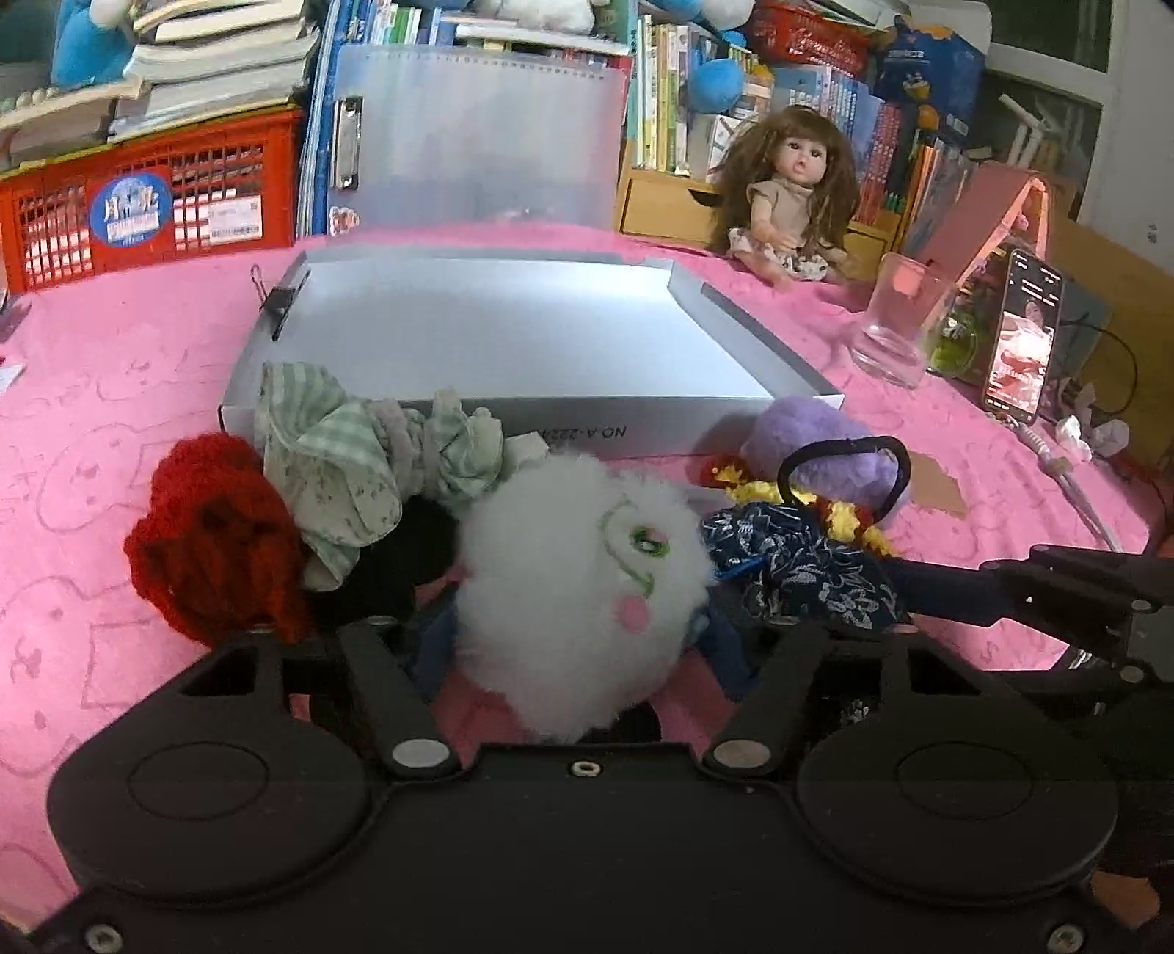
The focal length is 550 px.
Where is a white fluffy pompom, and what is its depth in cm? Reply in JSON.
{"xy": [579, 579], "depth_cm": 13.4}
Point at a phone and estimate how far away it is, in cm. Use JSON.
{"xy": [1023, 337], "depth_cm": 39.3}
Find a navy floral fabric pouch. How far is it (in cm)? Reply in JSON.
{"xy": [799, 572], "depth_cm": 16.8}
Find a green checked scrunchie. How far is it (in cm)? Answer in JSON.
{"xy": [344, 455], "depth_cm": 13.9}
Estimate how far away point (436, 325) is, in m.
0.327
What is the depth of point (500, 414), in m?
0.213
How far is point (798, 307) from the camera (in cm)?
52.8
